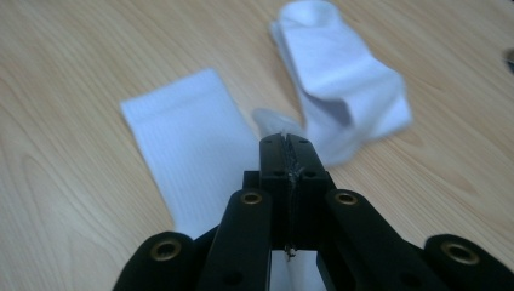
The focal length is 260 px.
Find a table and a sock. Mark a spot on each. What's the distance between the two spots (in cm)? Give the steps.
Table: pixel (72, 73), depth ~ 18.8 cm
Sock: pixel (194, 146), depth ~ 17.5 cm
Difference in the image plane ~ 10.5 cm
Depth difference = 18.8 - 17.5 = 1.3 cm
Straight-line distance = sqrt(difference in the image plane**2 + depth difference**2) = sqrt(10.5**2 + 1.3**2) = 10.6 cm
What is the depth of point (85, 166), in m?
0.163
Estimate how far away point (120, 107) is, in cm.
18.0
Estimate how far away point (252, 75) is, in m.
0.210
